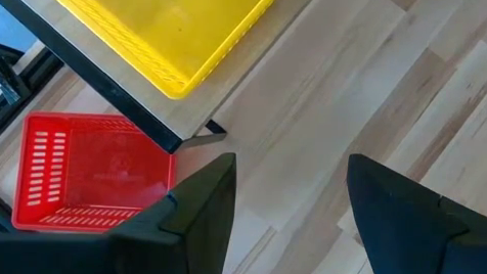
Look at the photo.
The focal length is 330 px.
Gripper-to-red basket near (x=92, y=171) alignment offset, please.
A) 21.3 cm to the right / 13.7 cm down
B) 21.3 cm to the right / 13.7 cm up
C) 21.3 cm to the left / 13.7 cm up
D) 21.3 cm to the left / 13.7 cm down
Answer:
D
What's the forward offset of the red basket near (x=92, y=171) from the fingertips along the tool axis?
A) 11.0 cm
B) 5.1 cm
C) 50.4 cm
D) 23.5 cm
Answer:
D
